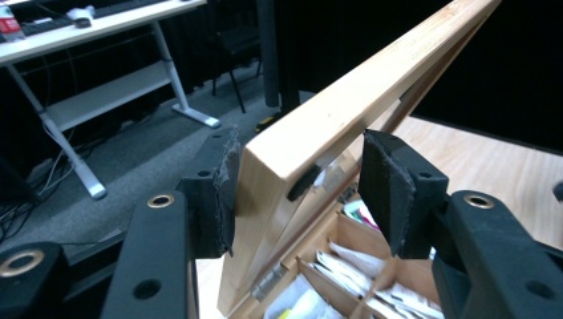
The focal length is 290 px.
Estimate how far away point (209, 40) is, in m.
1.938
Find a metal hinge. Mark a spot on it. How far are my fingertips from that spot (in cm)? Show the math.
Where the fingertips would meet: pixel (307, 164), depth: about 11.2 cm
Metal hinge: pixel (263, 289), depth: about 25.5 cm
Ahead = object depth - fingertip depth = 25.5 - 11.2 = 14.3 cm
Right of the fingertips: about -2.6 cm
Down from the fingertips: about 11.3 cm
Distance = sqrt(ahead^2 + right^2 + down^2) = sqrt(14.3^2 + (-2.6)^2 + 11.3^2) = 18.4 cm
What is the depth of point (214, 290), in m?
0.335
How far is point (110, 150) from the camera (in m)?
1.833
